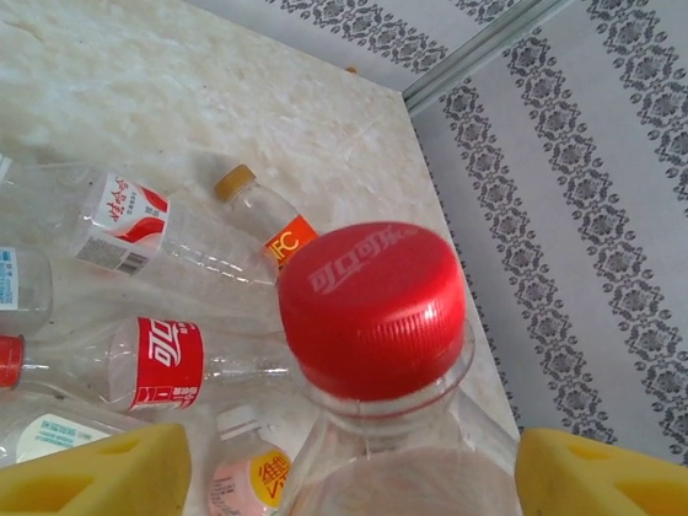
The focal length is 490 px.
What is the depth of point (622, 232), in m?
0.70
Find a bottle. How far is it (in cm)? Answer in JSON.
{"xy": [6, 278], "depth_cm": 28.0}
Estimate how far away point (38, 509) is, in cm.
7.2
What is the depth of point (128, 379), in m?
0.31
